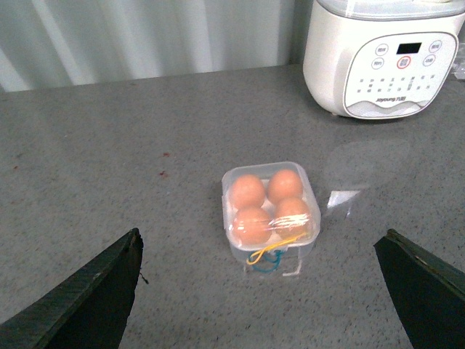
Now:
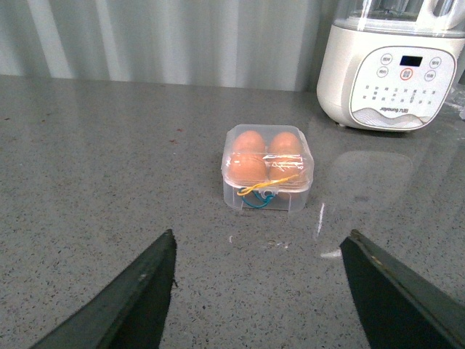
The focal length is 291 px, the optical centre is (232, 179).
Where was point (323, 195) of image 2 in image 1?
[329, 225]
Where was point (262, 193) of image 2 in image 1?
[271, 252]
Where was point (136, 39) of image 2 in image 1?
[91, 36]
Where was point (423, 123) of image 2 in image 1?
[421, 108]
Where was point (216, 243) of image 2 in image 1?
[235, 315]
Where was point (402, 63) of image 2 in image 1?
[399, 52]
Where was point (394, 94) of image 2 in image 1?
[390, 84]
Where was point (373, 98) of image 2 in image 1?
[369, 91]
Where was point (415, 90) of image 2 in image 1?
[413, 77]
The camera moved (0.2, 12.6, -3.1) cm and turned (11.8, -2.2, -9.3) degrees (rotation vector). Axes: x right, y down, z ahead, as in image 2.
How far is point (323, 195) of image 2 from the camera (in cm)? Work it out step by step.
Match in image 1: (329, 225)
Lens distortion: small
Without the rotation = (329, 225) rotated by (-11.8, 2.2, 9.3) degrees = (334, 308)
Shift in y = 308 - 195 = 113 px
Pixels from centre = 308 - 179 = 129 px
Depth = (focal length * move down - pixels from centre * move ahead) / shift = (291 * 12.6 - 129 * (-3.1)) / 113 = (3666.6 - (-399.9)) / 113 = 4066.5 / 113 = 36.0 cm
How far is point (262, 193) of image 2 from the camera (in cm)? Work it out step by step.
Match in image 1: (271, 252)
Lens distortion: small
Without the rotation = (271, 252) rotated by (-11.8, 2.2, 9.3) degrees = (267, 328)
Shift in y = 328 - 193 = 135 px
Pixels from centre = 328 - 179 = 149 px
Depth = (focal length * move down - pixels from centre * move ahead) / shift = (291 * 12.6 - 149 * (-3.1)) / 135 = (3666.6 - (-461.9)) / 135 = 4128.5 / 135 = 30.6 cm
